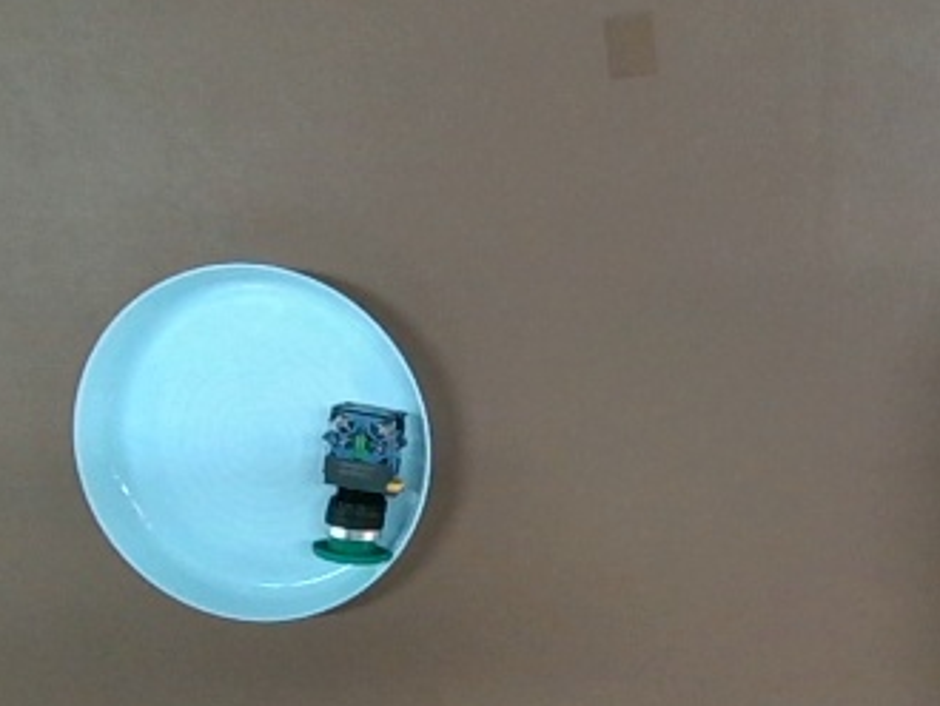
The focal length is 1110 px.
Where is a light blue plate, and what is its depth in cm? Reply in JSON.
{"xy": [212, 382], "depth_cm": 57.3}
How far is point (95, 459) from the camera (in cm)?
57.7
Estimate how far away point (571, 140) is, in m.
0.543
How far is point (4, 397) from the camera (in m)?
0.582
